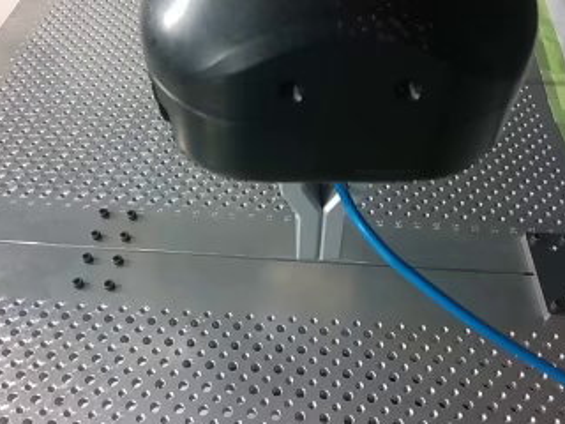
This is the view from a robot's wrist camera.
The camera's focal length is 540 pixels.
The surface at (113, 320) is 0.00 m above the tabletop.
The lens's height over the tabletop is 0.44 m.
